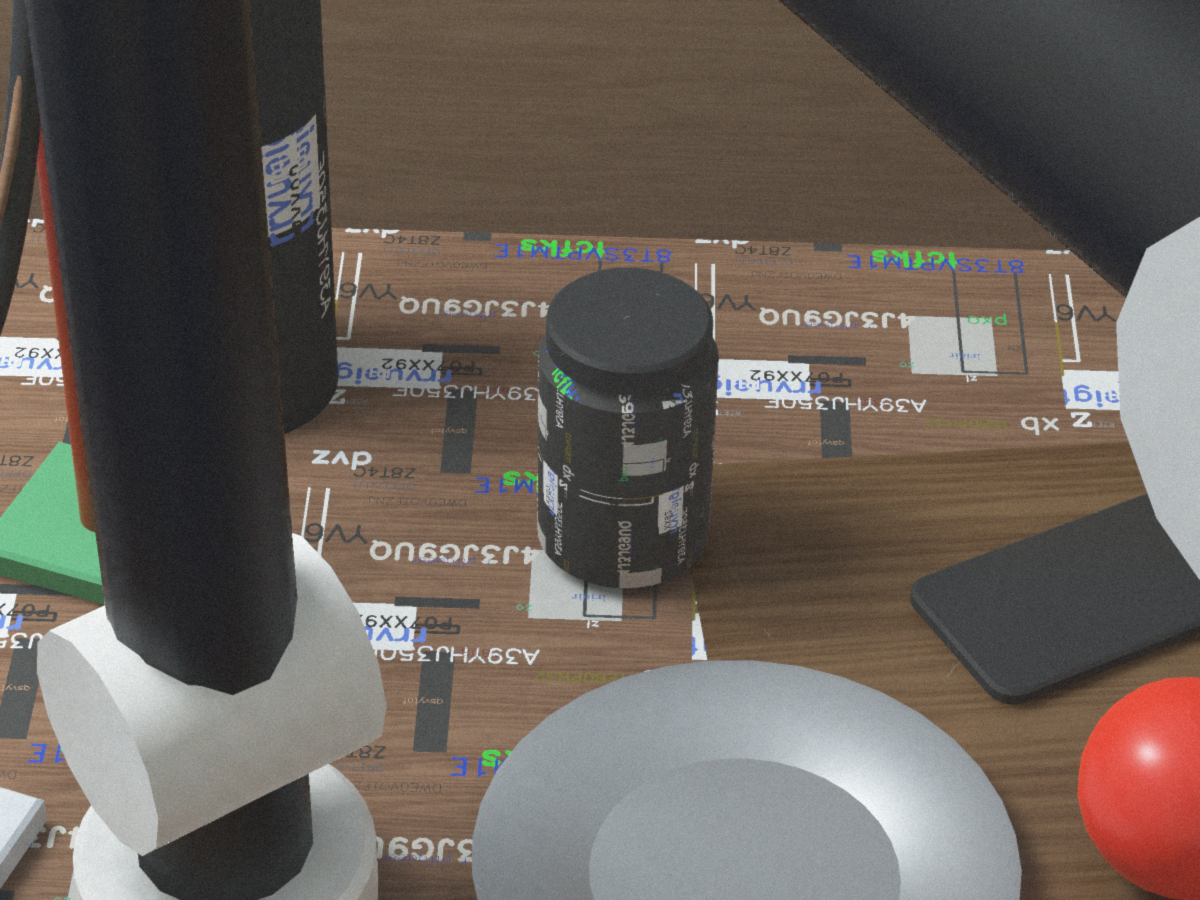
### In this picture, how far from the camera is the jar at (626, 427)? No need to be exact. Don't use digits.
One hundred twenty-six centimetres.

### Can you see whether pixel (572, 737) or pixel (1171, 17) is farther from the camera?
Pixel (572, 737).

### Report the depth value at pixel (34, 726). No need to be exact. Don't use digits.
One hundred twenty-six centimetres.

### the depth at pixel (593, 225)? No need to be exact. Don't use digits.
One hundred eighty-two centimetres.

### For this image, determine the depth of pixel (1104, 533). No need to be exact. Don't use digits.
One hundred thirty-four centimetres.

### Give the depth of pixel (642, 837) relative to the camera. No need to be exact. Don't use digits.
One hundred twenty-one centimetres.

